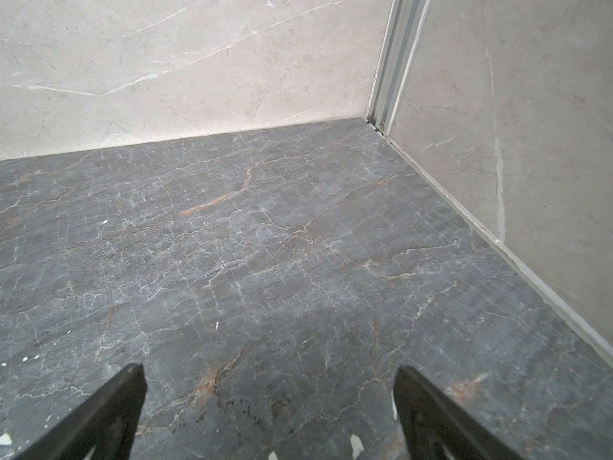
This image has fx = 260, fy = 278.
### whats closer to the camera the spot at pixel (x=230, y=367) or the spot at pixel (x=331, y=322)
The spot at pixel (x=230, y=367)

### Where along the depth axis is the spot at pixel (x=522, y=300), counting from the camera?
Around 234 mm

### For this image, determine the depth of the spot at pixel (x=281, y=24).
Around 363 mm

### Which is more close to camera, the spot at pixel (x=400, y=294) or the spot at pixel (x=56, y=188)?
The spot at pixel (x=400, y=294)

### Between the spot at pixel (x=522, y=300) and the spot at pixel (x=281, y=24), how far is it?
Around 408 mm

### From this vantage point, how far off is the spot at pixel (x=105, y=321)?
Around 184 mm

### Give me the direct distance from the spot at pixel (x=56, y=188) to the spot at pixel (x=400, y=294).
Around 405 mm

